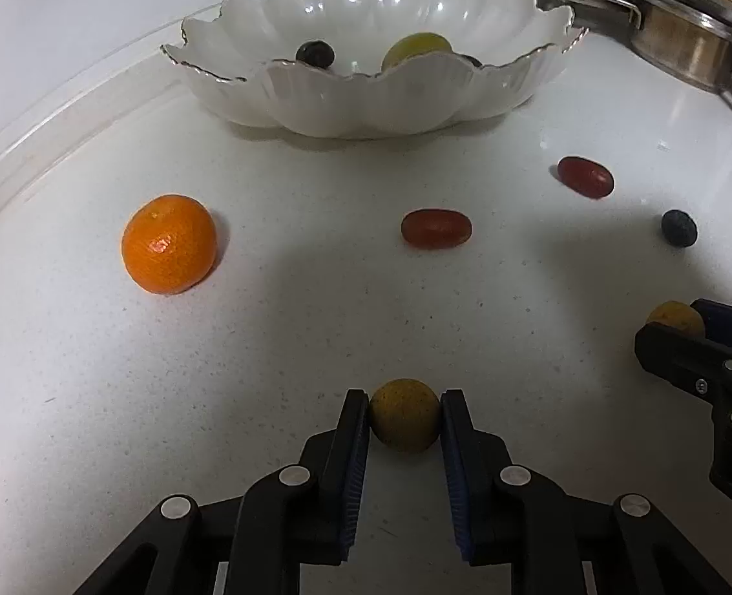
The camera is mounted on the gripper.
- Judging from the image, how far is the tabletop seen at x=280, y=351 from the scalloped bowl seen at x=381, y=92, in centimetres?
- That's roughly 11.5 cm.
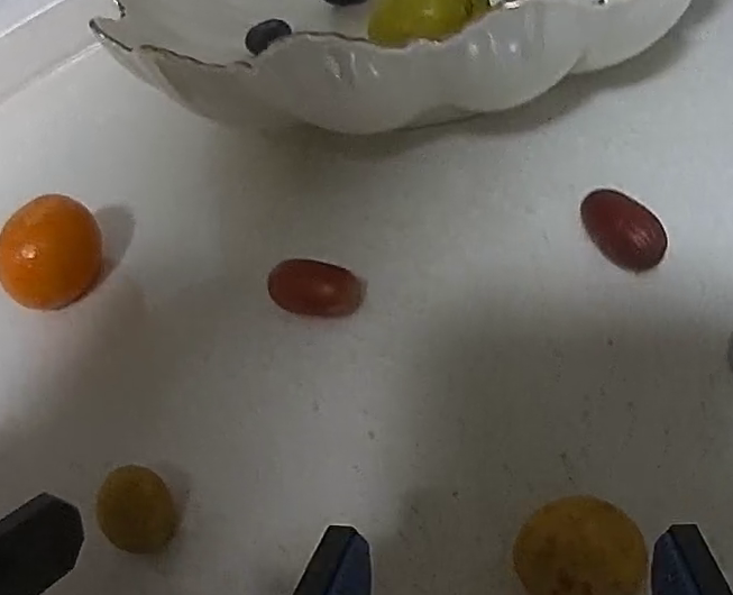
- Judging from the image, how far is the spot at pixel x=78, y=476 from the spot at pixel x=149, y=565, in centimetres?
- That's roughly 4.5 cm.
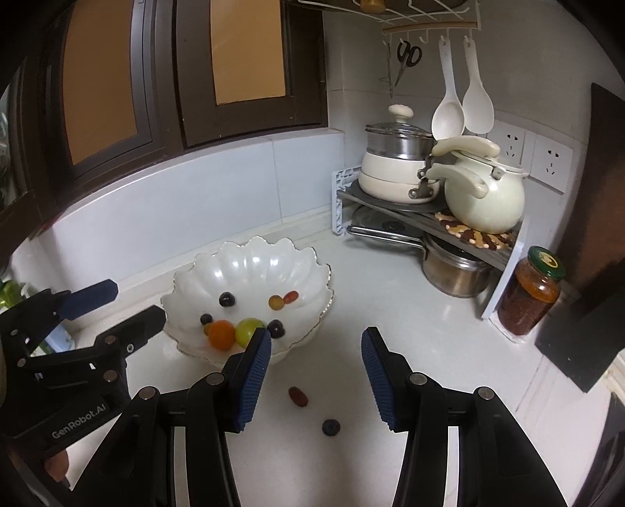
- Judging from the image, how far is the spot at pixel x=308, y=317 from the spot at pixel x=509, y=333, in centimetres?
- That's roughly 36.6 cm.
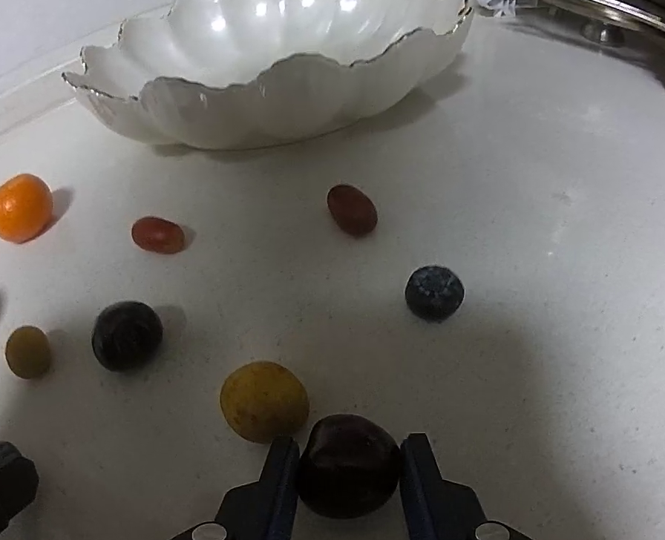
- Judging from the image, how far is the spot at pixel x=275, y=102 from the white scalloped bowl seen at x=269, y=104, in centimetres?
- That's roughly 0.4 cm.
